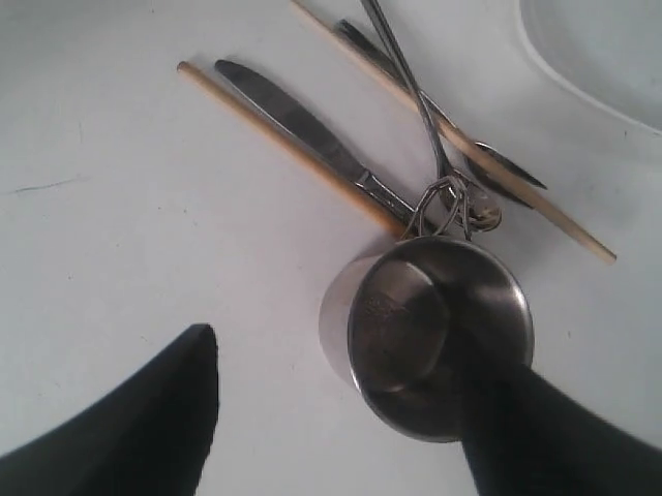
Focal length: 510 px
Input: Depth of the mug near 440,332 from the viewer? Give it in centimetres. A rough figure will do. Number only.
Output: 29
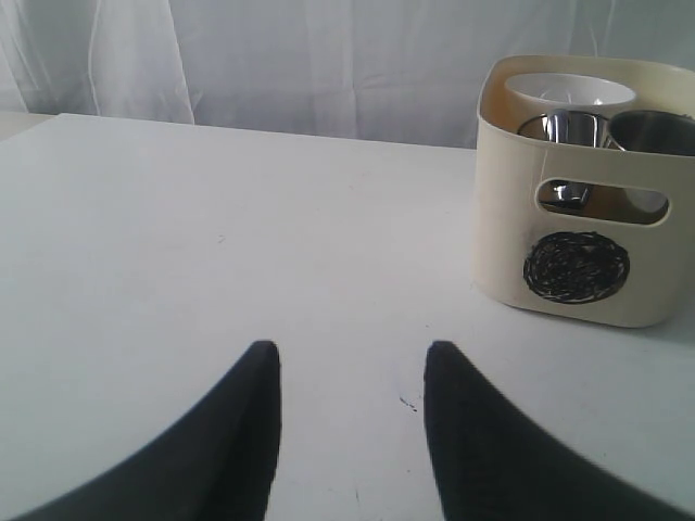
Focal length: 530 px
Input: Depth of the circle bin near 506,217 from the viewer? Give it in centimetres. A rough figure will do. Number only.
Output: 42
